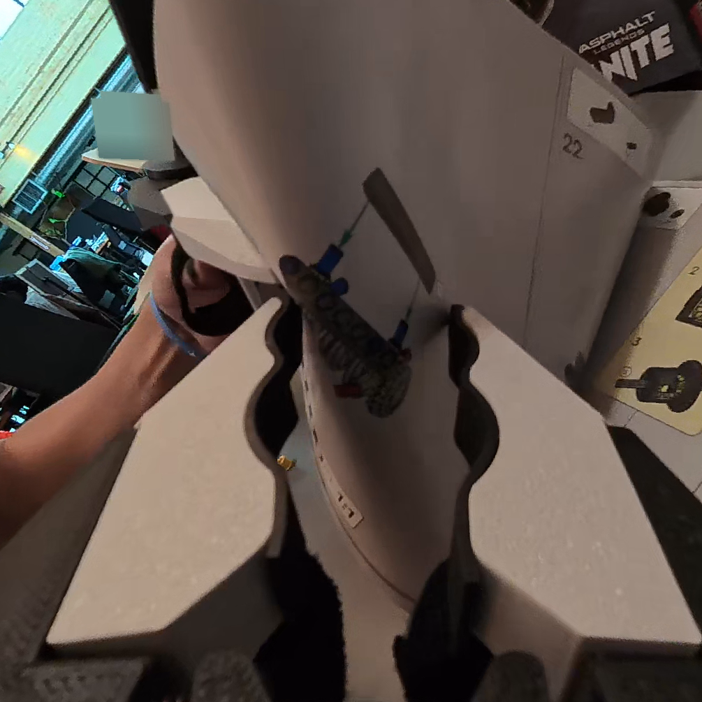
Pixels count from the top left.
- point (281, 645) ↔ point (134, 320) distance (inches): 10.1
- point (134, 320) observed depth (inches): 16.0
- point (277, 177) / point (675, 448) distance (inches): 5.9
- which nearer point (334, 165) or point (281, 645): point (334, 165)
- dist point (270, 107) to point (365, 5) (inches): 1.2
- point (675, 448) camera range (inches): 7.0
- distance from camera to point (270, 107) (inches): 4.6
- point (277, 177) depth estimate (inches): 4.7
